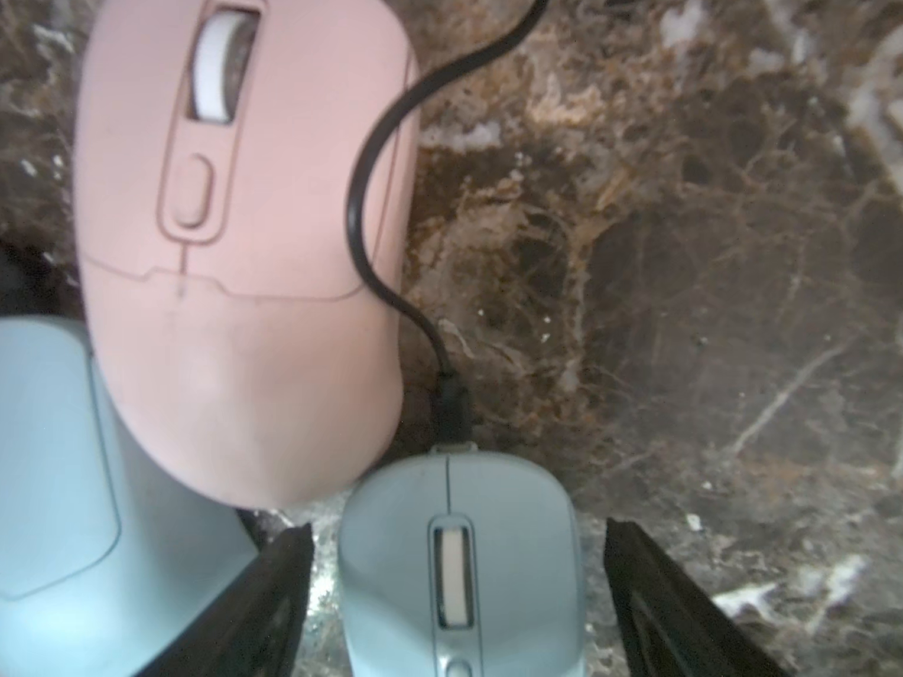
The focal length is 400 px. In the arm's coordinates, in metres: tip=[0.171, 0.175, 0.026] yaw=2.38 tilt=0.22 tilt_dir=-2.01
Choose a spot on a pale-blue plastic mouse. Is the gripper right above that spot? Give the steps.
Pale-blue plastic mouse: pixel (457, 582)
Spot straight below the gripper: (462, 546)
Error right in the picture ≈ 0.000 m
Error up in the picture ≈ 0.001 m
Picture right, in the arm's axes = (cos(yaw), sin(yaw)) = (cos(2.38), sin(2.38)) = (-0.724, 0.690)
Picture up, in the arm's axes = (-sin(yaw), cos(yaw)) = (-0.690, -0.724)
Move = error right × picture right + error up × picture up = 0.000 × (-0.724, 0.690) + 0.001 × (-0.690, -0.724) = (-0.001, -0.001) m
New position = tip + move = (0.171, 0.175) + (-0.001, -0.001) = (0.170, 0.174) m
Length of the move = √((-0.001)² + (-0.001)²) = 0.001 m
Lined up (within 0.02 m)? 0.001 < 0.02, so yes
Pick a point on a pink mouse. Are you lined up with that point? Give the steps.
Pink mouse: pixel (245, 244)
Spot straight below the gripper: (462, 546)
Error right in the picture ≈ -0.032 m
Error up in the picture ≈ 0.068 m
Picture right, in the arm's axes = (cos(yaw), sin(yaw)) = (cos(2.38), sin(2.38)) = (-0.724, 0.690)
Picture up, in the arm's axes = (-sin(yaw), cos(yaw)) = (-0.690, -0.724)
Move = error right × picture right + error up × picture up = -0.032 × (-0.724, 0.690) + 0.068 × (-0.690, -0.724) = (-0.024, -0.071) m
New position = tip + move = (0.171, 0.175) + (-0.024, -0.071) = (0.147, 0.104) m
Length of the move = √((-0.024)² + (-0.071)²) = 0.075 m
Lined up (within 0.02 m)? 0.075 ≥ 0.02, so no
